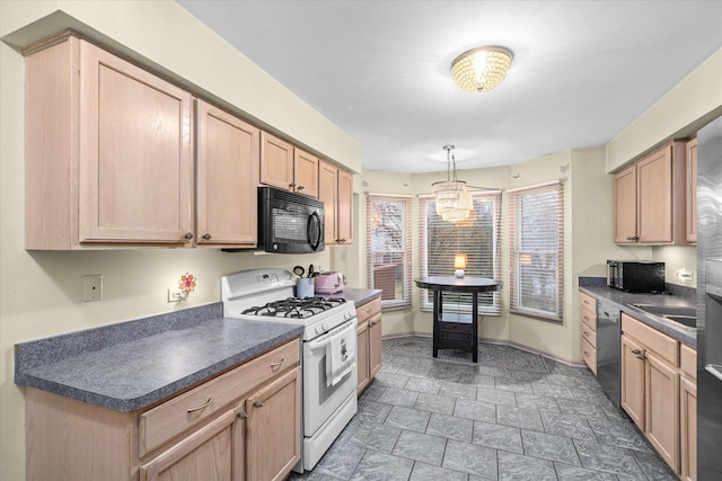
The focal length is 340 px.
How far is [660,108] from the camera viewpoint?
8.51 ft

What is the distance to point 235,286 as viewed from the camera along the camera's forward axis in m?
2.31

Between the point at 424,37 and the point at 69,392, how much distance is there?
2175mm

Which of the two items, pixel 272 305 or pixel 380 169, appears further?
pixel 380 169

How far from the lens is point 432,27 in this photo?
1734 mm

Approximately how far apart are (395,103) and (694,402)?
2551 millimetres

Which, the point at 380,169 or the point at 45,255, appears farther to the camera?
the point at 380,169

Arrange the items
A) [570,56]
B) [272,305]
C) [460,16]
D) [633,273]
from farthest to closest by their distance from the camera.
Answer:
[633,273]
[272,305]
[570,56]
[460,16]

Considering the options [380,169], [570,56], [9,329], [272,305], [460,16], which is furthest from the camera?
[380,169]

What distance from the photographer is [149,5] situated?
58.0 inches

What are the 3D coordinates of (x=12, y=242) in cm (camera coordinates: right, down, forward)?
(-135, 1, 132)

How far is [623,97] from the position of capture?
255 cm

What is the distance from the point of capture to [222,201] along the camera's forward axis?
188 cm

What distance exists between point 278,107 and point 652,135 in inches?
115

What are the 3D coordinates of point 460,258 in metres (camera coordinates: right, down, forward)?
(1.31, 0.24, 4.48)

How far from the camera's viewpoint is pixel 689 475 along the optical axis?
1.77m

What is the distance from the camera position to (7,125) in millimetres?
1309

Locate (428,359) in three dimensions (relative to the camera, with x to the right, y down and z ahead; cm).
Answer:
(79, 141, 402)

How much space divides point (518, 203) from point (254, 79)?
3.72m

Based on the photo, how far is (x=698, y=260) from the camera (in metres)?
1.37

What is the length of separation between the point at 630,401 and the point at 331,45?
3155 millimetres

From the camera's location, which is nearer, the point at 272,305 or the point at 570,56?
the point at 570,56

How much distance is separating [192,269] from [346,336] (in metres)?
1.11
